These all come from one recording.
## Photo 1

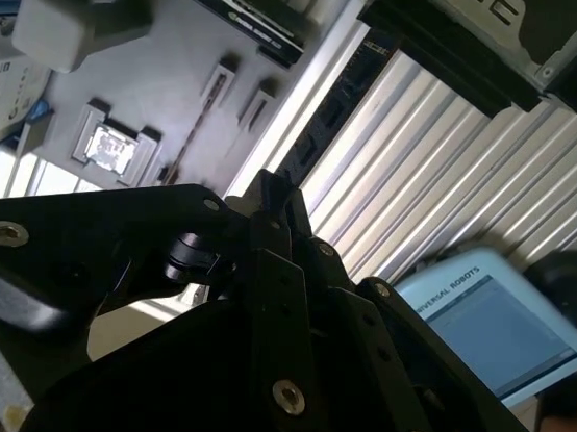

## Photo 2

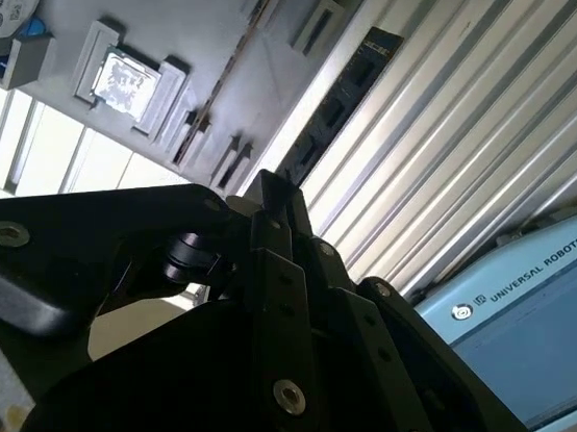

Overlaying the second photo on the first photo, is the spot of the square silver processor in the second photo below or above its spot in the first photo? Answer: above
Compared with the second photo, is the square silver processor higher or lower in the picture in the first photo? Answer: lower
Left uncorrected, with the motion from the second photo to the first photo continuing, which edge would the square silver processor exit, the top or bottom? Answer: bottom
